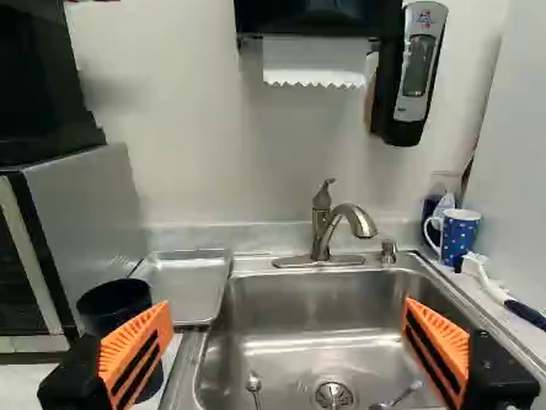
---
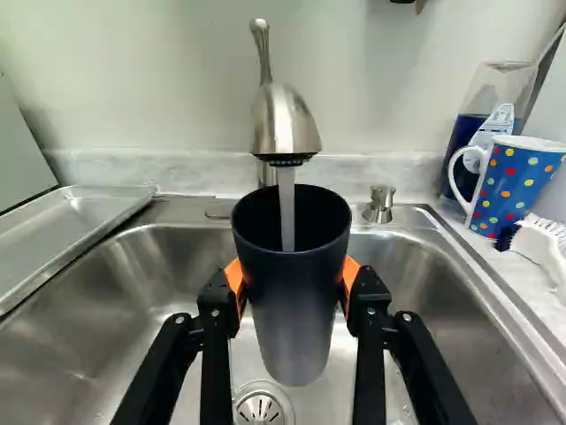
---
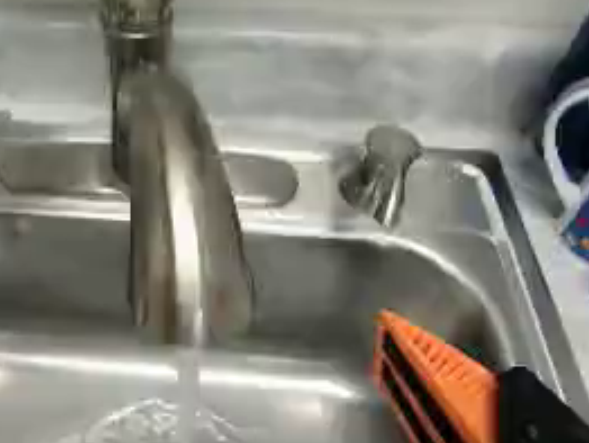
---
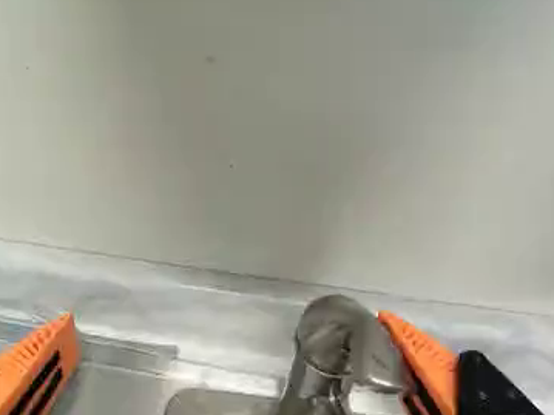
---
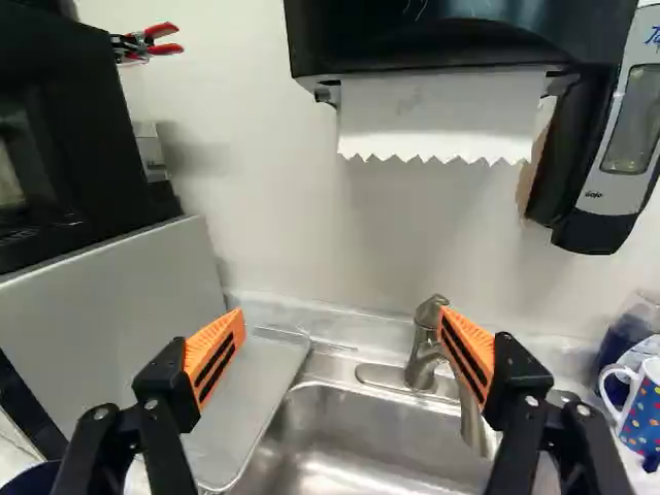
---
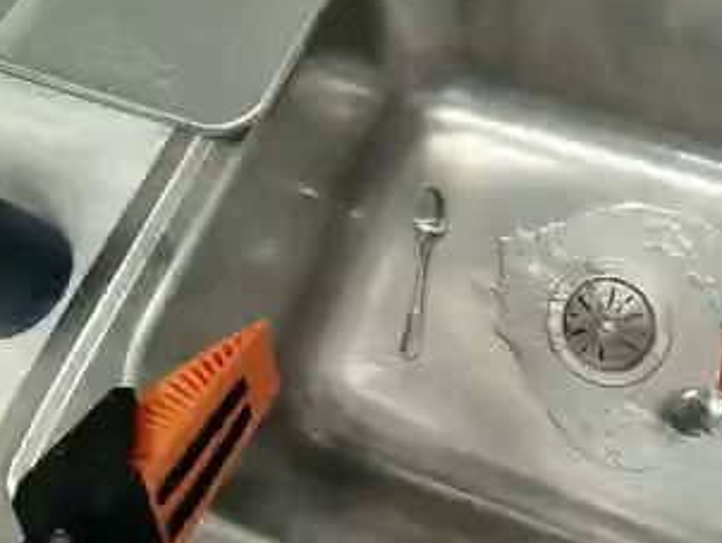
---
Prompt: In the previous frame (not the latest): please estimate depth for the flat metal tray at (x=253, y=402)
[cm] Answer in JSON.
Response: {"value_cm": 46.9}

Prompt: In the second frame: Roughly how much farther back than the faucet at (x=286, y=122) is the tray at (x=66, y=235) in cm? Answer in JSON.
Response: {"value_cm": 20.8}

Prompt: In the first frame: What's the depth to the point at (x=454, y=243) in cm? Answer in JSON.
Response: {"value_cm": 74.4}

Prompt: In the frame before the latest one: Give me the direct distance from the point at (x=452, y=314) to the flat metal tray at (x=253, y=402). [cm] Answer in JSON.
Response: {"value_cm": 45.7}

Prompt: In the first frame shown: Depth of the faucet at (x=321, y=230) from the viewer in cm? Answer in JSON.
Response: {"value_cm": 74.5}

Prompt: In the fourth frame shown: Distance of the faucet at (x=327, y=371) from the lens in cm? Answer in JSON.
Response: {"value_cm": 22.9}

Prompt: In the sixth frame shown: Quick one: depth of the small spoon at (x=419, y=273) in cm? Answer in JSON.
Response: {"value_cm": 54.2}

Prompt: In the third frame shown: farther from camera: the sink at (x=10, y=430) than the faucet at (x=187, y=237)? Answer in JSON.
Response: {"value": true}

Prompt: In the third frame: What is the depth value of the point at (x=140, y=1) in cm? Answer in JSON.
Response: {"value_cm": 30.6}

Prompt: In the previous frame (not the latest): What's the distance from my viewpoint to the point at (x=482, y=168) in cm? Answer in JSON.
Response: {"value_cm": 42.0}

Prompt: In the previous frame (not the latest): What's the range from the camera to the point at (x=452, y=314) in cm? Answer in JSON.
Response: {"value_cm": 16.1}

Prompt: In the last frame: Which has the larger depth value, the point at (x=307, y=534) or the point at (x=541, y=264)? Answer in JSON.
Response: {"value": "point at (x=541, y=264)"}

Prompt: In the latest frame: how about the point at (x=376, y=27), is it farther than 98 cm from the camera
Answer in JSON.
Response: {"value": false}

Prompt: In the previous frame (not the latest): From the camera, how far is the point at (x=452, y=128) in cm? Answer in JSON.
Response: {"value_cm": 25.0}

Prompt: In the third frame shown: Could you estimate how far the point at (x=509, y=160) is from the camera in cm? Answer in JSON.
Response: {"value_cm": 53.0}

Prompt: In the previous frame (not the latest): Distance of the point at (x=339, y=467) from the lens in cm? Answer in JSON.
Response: {"value_cm": 52.9}

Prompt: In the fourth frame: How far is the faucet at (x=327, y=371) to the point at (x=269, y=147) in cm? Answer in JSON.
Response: {"value_cm": 15.8}

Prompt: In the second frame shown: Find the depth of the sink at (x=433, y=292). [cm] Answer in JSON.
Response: {"value_cm": 30.2}

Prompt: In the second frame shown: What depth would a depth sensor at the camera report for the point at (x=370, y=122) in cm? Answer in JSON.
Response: {"value_cm": 40.7}

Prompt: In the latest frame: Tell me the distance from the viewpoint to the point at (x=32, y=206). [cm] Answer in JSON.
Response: {"value_cm": 39.0}

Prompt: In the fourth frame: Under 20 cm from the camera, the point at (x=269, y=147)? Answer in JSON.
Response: {"value": false}

